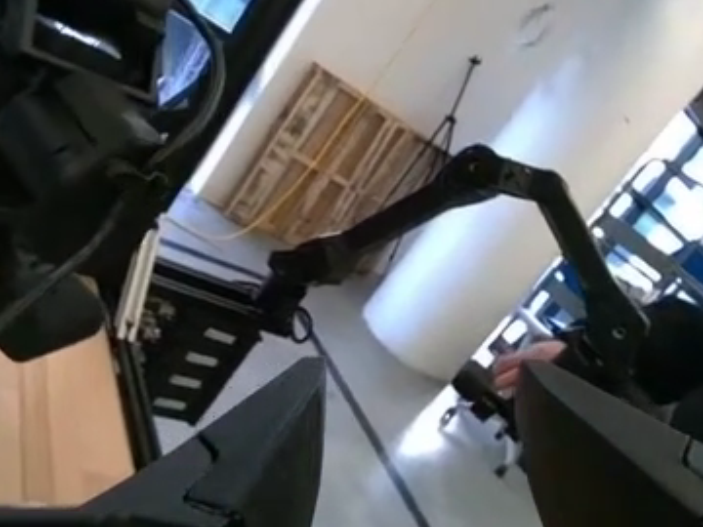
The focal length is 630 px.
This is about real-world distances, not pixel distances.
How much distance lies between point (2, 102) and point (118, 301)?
444 millimetres

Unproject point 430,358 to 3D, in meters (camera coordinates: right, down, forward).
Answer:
(0.459, 0.548, 3.645)

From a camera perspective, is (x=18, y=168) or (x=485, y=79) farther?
(x=485, y=79)

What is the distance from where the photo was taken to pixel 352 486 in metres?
2.33

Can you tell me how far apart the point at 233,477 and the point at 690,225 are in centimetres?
545.9

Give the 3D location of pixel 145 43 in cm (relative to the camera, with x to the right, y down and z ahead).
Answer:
(-10.7, -11.4, 33.1)

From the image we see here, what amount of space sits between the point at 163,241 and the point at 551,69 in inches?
90.36

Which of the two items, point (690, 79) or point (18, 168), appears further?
point (690, 79)

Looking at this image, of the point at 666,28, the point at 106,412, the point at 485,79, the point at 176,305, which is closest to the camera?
the point at 106,412

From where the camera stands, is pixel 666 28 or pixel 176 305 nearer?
pixel 176 305

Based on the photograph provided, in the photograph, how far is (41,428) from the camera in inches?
20.55

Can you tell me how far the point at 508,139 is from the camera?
3520 mm

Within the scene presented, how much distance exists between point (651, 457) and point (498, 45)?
12.170 feet

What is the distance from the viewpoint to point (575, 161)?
135.01 inches

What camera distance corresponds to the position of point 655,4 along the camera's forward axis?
3204 millimetres

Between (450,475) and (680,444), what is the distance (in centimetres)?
300.5

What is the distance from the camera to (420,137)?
3764mm

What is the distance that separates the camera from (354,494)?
2293mm

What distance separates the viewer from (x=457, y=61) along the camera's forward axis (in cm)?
350.4

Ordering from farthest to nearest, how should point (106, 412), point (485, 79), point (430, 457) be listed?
point (485, 79) > point (430, 457) > point (106, 412)

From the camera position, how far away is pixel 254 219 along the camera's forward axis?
12.794 ft

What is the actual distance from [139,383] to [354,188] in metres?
3.31

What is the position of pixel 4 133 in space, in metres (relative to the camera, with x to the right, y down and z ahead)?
(-0.166, -0.062, 0.305)
